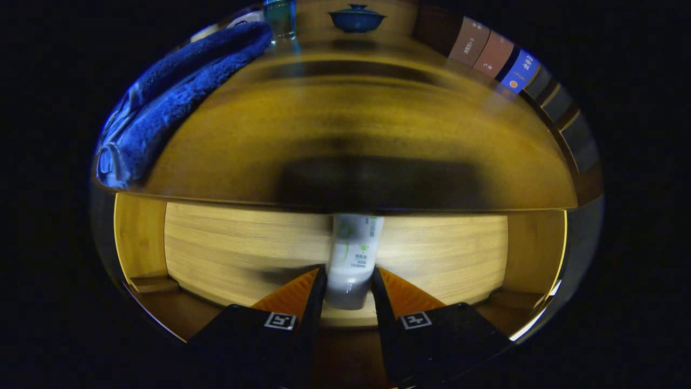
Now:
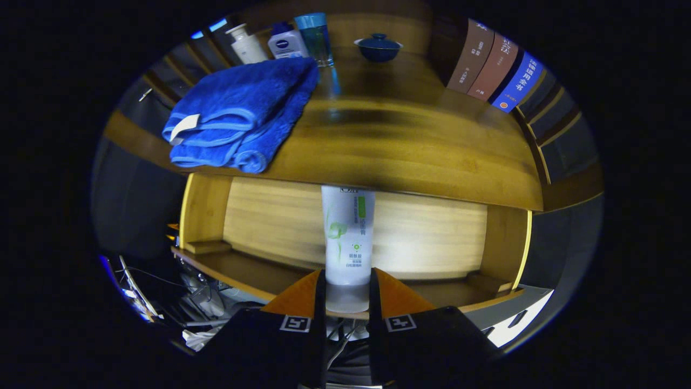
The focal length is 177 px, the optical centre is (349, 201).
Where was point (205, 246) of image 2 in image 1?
[148, 284]
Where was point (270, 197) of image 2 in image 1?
[204, 220]
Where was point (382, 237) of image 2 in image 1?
hidden
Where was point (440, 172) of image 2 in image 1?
[493, 155]
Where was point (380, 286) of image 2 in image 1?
on the gripper
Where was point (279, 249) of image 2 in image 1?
[229, 294]
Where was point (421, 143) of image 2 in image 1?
[446, 105]
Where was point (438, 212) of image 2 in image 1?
[453, 224]
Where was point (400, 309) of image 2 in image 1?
on the gripper
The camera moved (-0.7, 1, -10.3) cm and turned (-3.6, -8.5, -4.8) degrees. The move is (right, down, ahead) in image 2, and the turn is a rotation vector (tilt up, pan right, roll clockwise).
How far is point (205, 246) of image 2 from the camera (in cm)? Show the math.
In image 1: (148, 284)
Lens distortion: too large to triangulate
Depth: about 20.3 cm
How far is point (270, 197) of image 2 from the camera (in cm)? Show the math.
In image 1: (204, 220)
Lens distortion: too large to triangulate
Depth: about 27.1 cm
